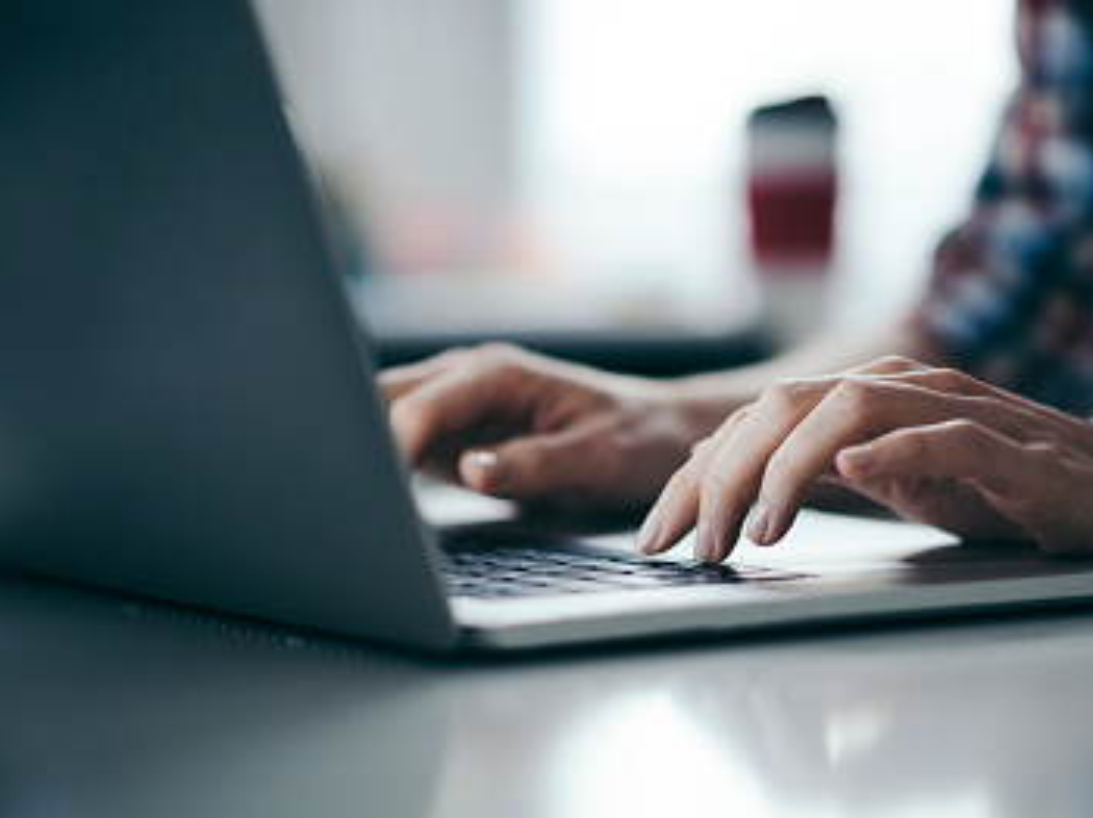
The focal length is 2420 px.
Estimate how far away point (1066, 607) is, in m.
0.73
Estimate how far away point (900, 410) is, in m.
0.75
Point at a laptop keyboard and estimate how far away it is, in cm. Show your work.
Location: (576, 572)
Edge pixels: (441, 569), (804, 576)
Span in the image = √((804 − 441)² + (576 − 569)²) = 363 px
Actual span ≈ 11.5 cm
Distance = focal length × actual span ÷ span in the image = 2420 × 11.5 ÷ 363 = 76.7 cm
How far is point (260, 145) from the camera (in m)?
0.59
